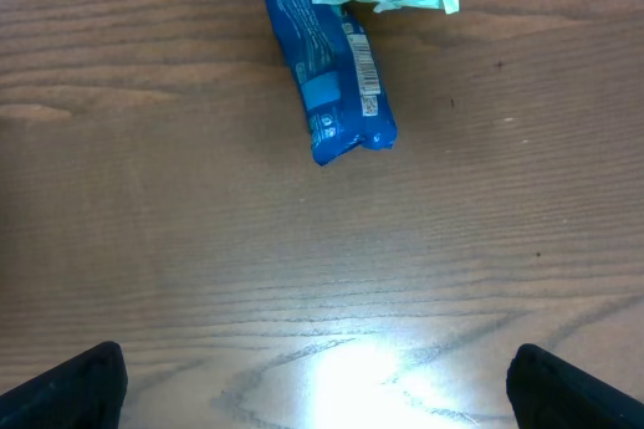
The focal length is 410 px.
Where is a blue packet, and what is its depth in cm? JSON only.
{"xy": [320, 35], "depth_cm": 23.3}
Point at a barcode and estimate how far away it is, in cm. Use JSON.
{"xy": [358, 44], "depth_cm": 23.2}
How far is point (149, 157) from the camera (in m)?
0.274
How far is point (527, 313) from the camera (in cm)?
27.1
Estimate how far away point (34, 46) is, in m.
0.273
